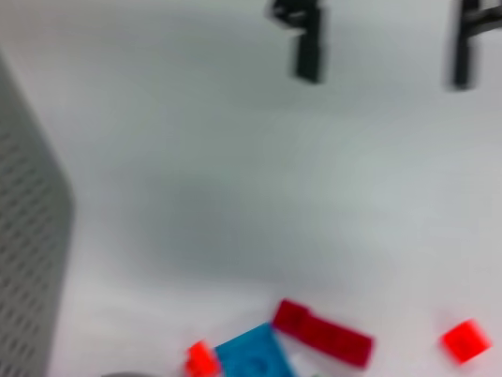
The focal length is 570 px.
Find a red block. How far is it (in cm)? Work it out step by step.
Location: (465, 341)
Endpoints: (449, 352), (480, 331)
Apparent size = sqrt((480 - 449)^2 + (352 - 331)^2) = 37 px
Real size ≈ 1.8 cm
Distance = focal length * real size / apparent size = 570 * 1.8 / 37 = 27.7 cm
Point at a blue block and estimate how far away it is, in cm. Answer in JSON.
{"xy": [253, 354], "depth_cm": 28.0}
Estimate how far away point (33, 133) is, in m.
0.257
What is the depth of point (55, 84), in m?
0.382
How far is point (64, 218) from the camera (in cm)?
30.0
